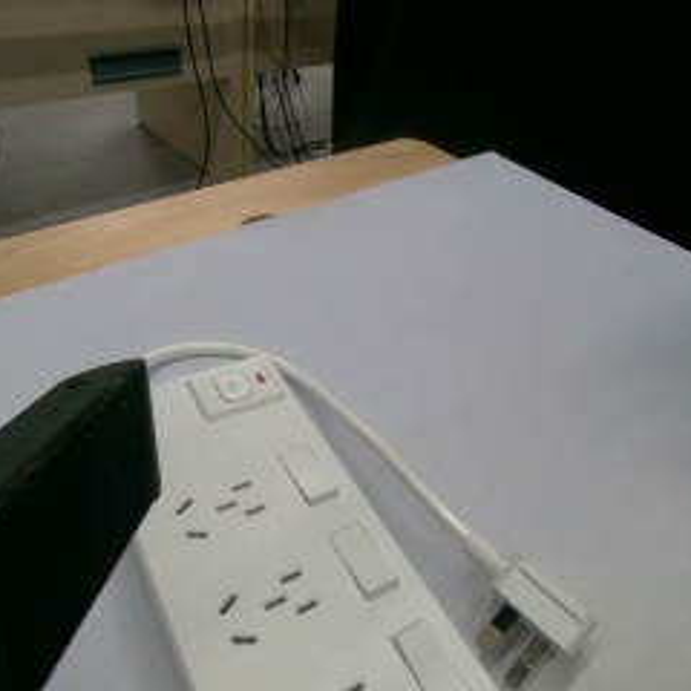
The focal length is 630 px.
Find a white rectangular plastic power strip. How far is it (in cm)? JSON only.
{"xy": [297, 608], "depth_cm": 21.4}
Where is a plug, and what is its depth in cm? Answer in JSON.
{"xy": [539, 611], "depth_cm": 21.6}
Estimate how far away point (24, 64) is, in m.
1.217
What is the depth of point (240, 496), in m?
0.245
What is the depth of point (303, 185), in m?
0.545
